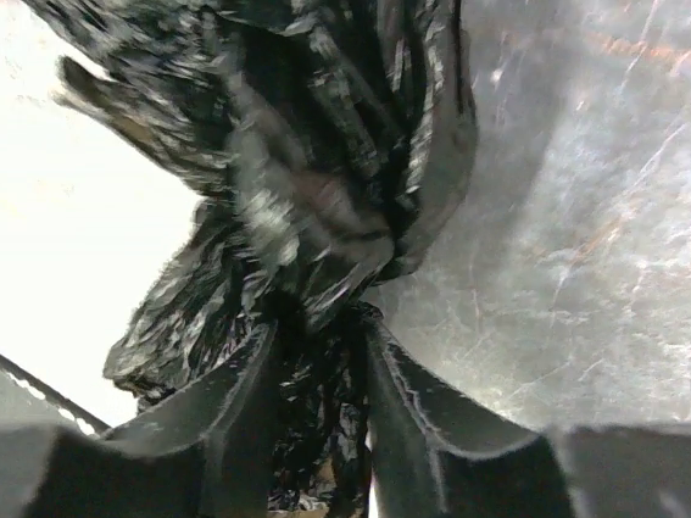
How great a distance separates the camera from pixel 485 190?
0.537 feet

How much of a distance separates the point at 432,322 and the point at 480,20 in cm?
9.3

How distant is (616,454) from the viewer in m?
0.033

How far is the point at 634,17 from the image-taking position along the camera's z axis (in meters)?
0.144

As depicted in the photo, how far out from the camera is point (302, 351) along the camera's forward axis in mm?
140

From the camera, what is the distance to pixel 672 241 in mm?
149

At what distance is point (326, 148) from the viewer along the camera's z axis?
11.8cm

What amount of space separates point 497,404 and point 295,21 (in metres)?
0.130

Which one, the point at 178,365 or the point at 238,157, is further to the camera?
the point at 178,365

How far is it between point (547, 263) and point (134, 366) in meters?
0.123

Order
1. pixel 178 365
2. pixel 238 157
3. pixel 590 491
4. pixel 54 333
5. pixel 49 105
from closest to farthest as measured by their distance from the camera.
1. pixel 590 491
2. pixel 238 157
3. pixel 178 365
4. pixel 49 105
5. pixel 54 333

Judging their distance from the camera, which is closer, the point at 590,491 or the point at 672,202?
the point at 590,491

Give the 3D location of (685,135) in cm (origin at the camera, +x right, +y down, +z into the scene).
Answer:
(9.1, -3.3, 14.4)

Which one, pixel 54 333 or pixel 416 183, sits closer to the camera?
pixel 416 183

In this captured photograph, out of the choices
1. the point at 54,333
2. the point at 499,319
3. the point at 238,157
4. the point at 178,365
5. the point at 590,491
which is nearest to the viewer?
the point at 590,491

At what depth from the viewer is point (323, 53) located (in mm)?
111

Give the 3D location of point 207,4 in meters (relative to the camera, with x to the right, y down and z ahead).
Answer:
(-0.028, -0.051, 0.106)

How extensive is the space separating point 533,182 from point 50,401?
0.236m

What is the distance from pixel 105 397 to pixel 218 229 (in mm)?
136

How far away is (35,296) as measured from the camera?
239 millimetres

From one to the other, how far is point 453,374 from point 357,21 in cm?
11.4

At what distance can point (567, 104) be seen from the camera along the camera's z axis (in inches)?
5.99

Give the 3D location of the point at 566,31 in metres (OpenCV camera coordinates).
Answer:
(0.061, -0.063, 0.149)
